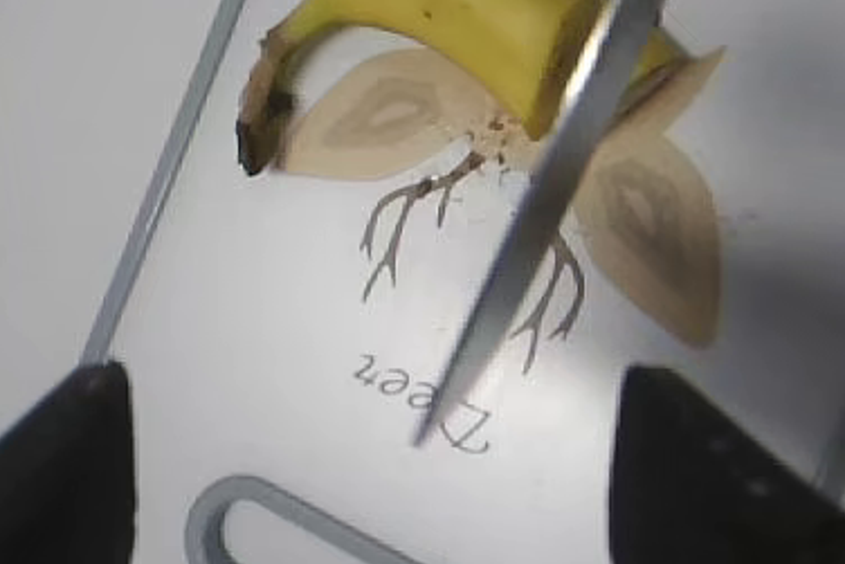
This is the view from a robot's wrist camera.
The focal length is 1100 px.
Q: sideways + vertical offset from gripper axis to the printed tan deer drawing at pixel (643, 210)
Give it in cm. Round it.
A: Right: 8 cm, down: 5 cm.
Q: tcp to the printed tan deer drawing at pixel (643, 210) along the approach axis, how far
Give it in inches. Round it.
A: About 8 in.
